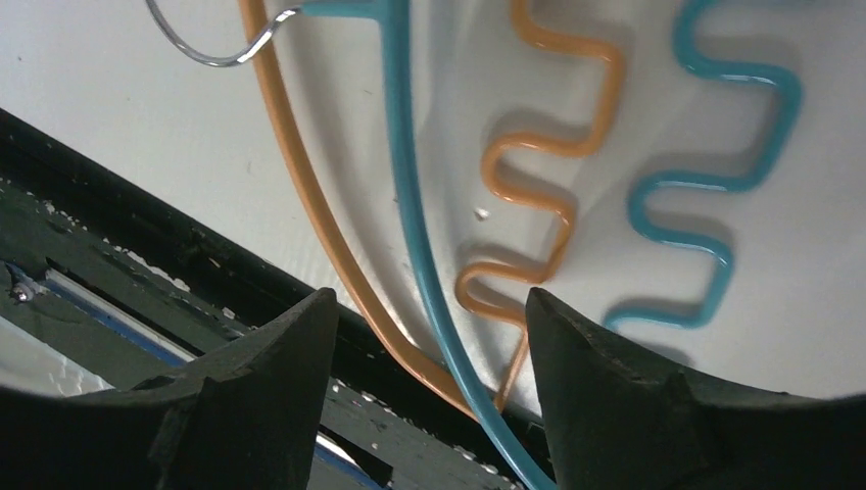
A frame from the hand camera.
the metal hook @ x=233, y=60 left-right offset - left by 7.2 centimetres
